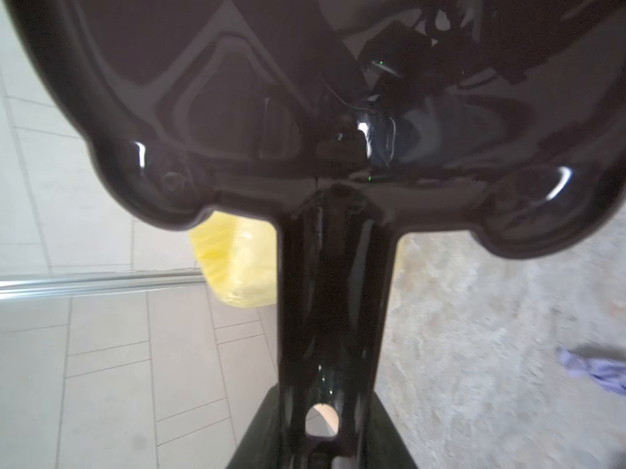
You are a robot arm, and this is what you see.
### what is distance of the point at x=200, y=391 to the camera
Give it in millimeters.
It's roughly 532 mm from the lens.

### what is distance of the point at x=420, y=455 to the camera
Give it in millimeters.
It's roughly 355 mm from the lens.

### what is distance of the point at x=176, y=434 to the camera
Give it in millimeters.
It's roughly 470 mm from the lens.

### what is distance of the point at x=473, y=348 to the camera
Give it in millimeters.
It's roughly 306 mm from the lens.

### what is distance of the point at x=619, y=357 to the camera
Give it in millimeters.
It's roughly 214 mm from the lens.

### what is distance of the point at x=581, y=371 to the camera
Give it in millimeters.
It's roughly 230 mm from the lens.

